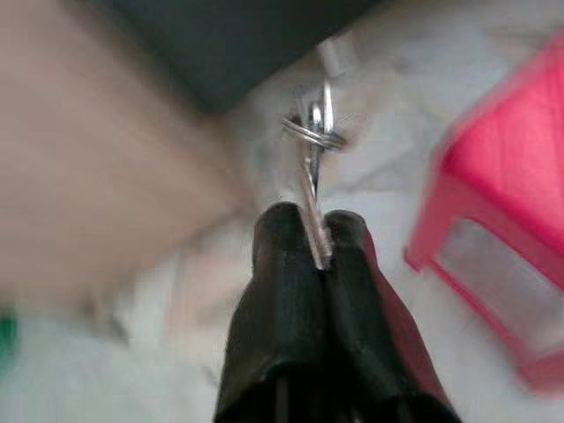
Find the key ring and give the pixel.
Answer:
[312,135]

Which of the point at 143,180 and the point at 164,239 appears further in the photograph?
the point at 164,239

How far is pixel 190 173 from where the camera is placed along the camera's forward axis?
26.15 inches

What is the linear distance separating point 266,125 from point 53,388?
34.95 inches

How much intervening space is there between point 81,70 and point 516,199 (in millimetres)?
506

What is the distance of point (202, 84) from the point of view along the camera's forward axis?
2.343ft

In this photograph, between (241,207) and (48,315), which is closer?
(241,207)

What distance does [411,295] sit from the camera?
2.278 feet

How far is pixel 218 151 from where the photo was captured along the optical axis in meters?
0.824

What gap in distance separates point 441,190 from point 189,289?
0.687 meters

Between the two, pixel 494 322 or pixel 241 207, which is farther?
pixel 241 207

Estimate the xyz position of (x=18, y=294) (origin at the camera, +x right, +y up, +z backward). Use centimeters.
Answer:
(-58.6, -18.1, -76.9)

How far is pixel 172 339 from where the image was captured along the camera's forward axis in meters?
0.852

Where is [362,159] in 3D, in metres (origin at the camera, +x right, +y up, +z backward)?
(0.179, 0.124, -0.848)

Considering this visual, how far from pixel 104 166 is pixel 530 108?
0.559 metres

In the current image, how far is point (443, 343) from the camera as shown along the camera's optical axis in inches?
25.43

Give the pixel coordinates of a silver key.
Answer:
[310, 189]

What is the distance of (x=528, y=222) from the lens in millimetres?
288

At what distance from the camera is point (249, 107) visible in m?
1.018
